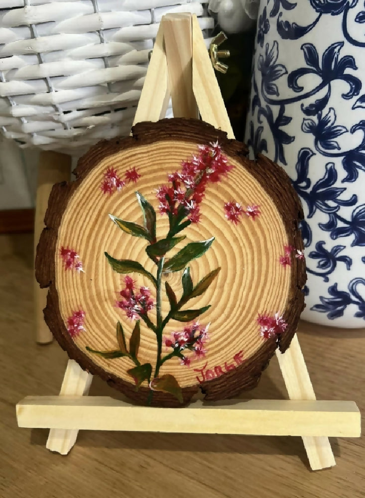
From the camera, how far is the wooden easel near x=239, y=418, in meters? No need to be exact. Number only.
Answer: 0.26
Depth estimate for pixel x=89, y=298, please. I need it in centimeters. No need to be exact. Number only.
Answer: 26
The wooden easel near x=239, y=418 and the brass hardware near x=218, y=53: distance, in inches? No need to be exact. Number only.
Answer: 6
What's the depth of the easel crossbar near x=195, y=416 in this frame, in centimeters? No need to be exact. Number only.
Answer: 26
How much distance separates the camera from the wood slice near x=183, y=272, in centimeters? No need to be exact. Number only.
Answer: 26
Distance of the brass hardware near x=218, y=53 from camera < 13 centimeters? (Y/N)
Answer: N
